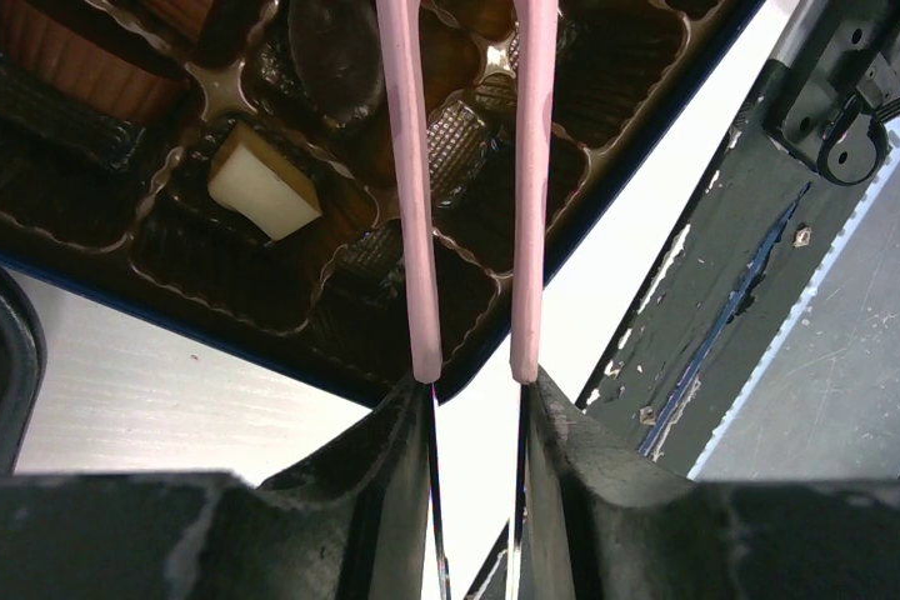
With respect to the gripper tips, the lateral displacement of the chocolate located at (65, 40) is 8 centimetres to the left.
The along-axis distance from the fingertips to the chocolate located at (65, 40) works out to 3 centimetres.
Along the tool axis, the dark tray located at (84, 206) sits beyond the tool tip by 1 centimetre.
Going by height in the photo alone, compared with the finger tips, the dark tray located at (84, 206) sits higher.
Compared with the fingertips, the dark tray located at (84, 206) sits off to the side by 9 centimetres to the left.
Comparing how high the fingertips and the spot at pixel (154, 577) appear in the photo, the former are higher.
